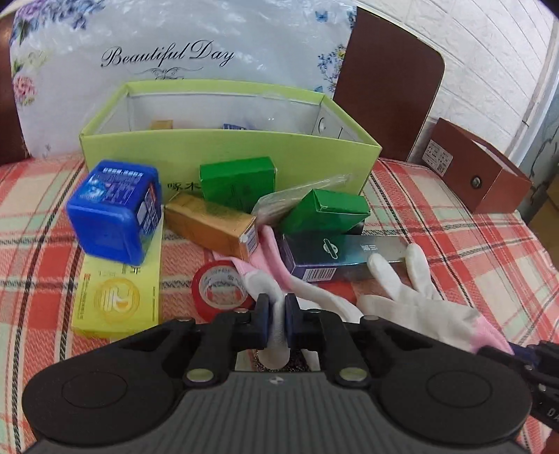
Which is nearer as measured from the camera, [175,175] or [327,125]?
[175,175]

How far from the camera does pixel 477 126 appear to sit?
44.8 centimetres

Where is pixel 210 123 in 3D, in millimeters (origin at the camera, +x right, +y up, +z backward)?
(-86, 148, -310)

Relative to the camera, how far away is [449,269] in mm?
263

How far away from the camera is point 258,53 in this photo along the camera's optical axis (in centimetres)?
26.1

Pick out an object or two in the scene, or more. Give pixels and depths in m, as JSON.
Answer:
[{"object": "lime-green cardboard box", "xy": [224, 154], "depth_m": 0.193}]

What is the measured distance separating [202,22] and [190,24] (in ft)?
0.05

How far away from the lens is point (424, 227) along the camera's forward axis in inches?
11.99

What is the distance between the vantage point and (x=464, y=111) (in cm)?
41.0

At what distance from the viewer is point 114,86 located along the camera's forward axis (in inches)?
9.23

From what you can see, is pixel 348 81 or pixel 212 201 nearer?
pixel 212 201

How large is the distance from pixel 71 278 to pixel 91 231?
0.202 feet

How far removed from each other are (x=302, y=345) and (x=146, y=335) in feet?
0.19

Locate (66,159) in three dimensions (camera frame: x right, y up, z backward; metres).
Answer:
(-0.282, 0.102, -0.251)

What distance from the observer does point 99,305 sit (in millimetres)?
136

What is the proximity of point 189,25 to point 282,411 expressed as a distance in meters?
0.34

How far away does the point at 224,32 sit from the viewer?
0.23 m

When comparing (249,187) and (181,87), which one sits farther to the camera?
(181,87)
